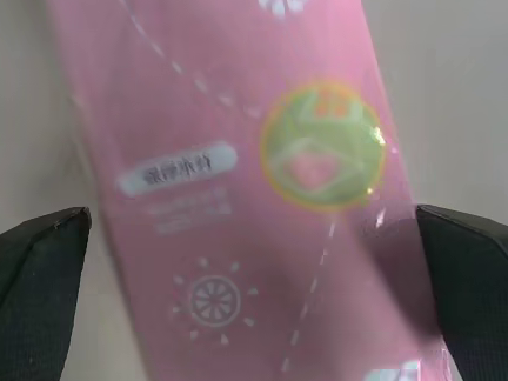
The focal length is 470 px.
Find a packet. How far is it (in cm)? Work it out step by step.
Location: (246, 188)
Opposite edges: (107, 237), (403, 161)
Span in pixels = √((403 − 107)² + (237 − 161)²) = 306 px
Physical span ≈ 5.9 cm
Distance from the camera = focal length × physical span ÷ span in pixels = 470 × 5.9 ÷ 306 = 9.1 cm
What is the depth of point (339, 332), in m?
0.087
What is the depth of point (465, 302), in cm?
8.0
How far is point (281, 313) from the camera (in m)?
0.087
